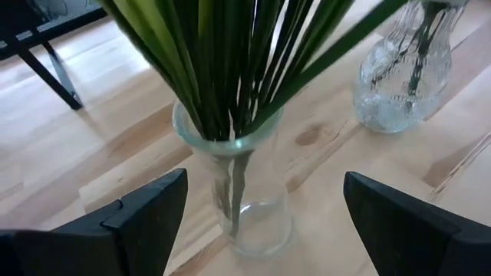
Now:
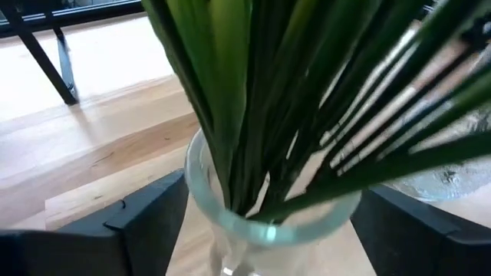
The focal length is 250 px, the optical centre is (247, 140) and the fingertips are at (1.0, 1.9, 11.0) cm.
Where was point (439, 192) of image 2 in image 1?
[403, 122]
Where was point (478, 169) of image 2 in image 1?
[426, 95]
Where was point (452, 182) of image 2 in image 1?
[412, 110]
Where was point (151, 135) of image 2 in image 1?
[152, 122]
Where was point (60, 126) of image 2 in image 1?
[73, 129]
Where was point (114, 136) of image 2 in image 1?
[120, 129]
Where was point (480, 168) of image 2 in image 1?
[427, 92]
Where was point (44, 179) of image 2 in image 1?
[73, 174]
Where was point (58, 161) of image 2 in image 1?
[80, 158]
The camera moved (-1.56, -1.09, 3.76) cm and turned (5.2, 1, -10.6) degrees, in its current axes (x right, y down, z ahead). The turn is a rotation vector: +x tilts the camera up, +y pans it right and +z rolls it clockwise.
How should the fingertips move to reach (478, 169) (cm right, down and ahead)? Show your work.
In image 1: (426, 95)
Lens distortion: small
Without the rotation = (426, 95) rotated by (-5.2, -1, 10.6) degrees = (421, 151)
Disparity in x = 421 - 478 = -57 px
Pixels from centre = 421 - 247 = 174 px
Depth = (focal length × move right - pixels from centre × move ahead) / disparity = (250 × (-1.56) - 174 × 3.76) / (-57) = (-390 - 654.24) / (-57) = -1044.24 / (-57) = 18.3 cm
Right of the camera ≈ 17.2 cm
Down from the camera ≈ 2.1 cm
From the fingertips = (right, down, depth) - fingertips = (17.2, 2.1, 18.3) - (1.0, 1.9, 11.0) = (16.2, 0.2, 7.3) cm
Is that point where the fingertips would close? no
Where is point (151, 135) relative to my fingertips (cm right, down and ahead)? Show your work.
In image 1: (152, 122)
Lens distortion: small
Without the rotation = (152, 122) rotated by (-5.2, -1, 10.6) degrees = (150, 127)
Disparity in y = 127 - 135 = -8 px, too small to triangulate
Depth by eye ≈ 26.4 cm
Right of the camera = (x - centre x) × depth / focal length = (151 - 247) × 26.4 / 250 = -10.1 cm
Down from the camera = (y - centre y) × depth / focal length = (135 - 140) × 26.4 / 250 = -0.5 cm
From the fingertips = (right, down, depth) - fingertips = (-10.1, -0.5, 26.4) - (1.0, 1.9, 11.0) = (-11.1, -2.4, 15.4) cm
Is that point where the fingertips would close? no
